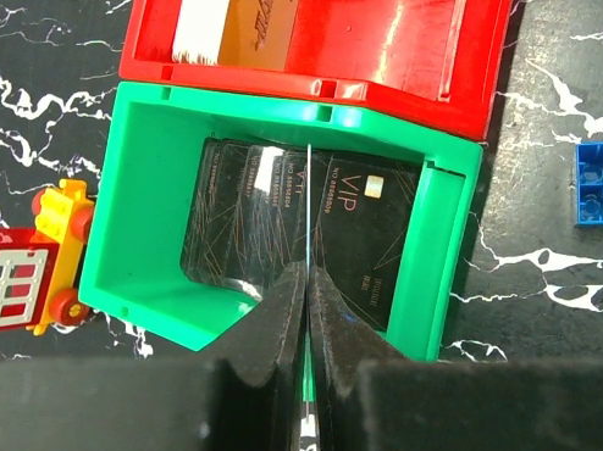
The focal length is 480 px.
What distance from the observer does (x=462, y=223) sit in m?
0.214

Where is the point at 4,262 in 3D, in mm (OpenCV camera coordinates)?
(-192, 24, 311)

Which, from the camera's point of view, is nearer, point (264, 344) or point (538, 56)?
point (264, 344)

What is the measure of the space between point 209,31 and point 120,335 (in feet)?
0.742

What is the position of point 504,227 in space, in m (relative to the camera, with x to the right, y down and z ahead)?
(0.101, 0.001, 0.235)

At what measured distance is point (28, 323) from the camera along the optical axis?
0.341 meters

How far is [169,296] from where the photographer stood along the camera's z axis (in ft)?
0.873

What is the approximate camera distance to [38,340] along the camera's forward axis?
1.299ft

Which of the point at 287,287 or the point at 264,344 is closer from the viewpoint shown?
the point at 264,344

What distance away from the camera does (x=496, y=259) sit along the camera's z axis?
0.777 ft

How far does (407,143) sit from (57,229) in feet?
0.859

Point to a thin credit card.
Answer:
(310, 202)

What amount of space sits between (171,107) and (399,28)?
131 millimetres

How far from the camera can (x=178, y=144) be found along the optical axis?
28.4cm

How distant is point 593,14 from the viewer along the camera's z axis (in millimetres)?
219

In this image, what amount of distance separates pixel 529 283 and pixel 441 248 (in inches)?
2.13

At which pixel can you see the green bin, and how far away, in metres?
(139, 227), 0.272 metres

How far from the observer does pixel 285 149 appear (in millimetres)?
273
